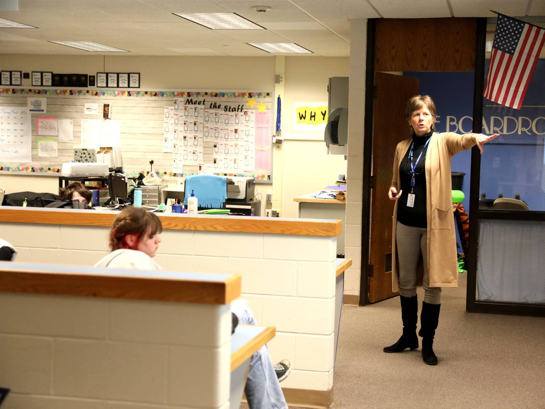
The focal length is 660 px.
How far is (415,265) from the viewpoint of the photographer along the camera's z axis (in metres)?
4.09

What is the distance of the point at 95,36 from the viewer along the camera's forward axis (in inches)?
295

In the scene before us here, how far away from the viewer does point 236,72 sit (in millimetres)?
9121

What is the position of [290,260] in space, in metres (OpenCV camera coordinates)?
(0.09, 0.26, 3.08)

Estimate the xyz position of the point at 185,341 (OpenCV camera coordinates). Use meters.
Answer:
(-0.22, 0.34, 1.66)

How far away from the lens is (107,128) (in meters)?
9.52

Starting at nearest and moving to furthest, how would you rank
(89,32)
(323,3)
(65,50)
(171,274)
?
(171,274), (323,3), (89,32), (65,50)

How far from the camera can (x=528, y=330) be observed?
4936 millimetres

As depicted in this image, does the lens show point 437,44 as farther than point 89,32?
No

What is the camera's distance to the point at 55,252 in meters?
3.22

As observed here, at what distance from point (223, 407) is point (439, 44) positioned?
4448 mm

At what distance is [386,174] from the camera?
229 inches

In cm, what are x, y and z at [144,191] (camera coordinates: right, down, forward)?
(-166, -18, 860)

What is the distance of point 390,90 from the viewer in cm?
581

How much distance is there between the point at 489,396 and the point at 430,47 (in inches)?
120

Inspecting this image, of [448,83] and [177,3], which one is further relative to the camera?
[448,83]

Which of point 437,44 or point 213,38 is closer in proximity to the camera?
point 437,44

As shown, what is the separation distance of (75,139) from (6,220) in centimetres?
664

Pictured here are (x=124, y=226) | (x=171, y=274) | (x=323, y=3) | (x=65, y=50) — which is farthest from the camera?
(x=65, y=50)

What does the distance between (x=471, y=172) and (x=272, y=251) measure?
2971 millimetres

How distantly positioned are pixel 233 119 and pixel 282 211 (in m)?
1.46

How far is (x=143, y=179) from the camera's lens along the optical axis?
9068mm

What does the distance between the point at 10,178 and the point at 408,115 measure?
7.50 m
